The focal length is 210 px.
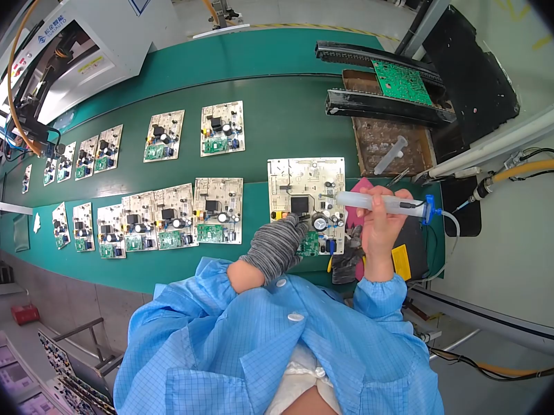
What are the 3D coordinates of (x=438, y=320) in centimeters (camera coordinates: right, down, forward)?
(142.1, 100.0, 126.5)

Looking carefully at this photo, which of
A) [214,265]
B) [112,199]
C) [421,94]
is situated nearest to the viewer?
[214,265]

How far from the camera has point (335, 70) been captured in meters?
0.668

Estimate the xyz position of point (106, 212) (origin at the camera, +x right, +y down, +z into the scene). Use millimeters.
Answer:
(-631, 19, 599)

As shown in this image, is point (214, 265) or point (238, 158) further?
point (238, 158)

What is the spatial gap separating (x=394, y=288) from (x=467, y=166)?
36.4cm

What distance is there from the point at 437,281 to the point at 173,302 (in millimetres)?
768

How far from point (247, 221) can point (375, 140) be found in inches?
18.69

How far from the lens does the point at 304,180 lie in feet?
1.317

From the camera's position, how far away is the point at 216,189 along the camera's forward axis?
1.985ft

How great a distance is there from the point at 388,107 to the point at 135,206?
832 mm

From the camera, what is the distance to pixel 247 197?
61.8 cm

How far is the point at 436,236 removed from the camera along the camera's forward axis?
0.553 m

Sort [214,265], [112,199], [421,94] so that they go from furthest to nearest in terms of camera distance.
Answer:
[112,199]
[421,94]
[214,265]

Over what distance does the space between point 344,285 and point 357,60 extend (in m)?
0.692

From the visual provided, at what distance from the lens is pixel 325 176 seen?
1.283 feet

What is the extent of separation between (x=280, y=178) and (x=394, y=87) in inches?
18.27

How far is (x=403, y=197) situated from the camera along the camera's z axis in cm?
30.6

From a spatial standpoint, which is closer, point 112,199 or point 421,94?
point 421,94

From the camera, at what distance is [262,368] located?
0.146m

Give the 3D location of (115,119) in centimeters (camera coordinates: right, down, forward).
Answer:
(-68.7, -37.4, 65.0)

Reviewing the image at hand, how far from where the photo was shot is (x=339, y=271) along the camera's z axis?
22.11 inches
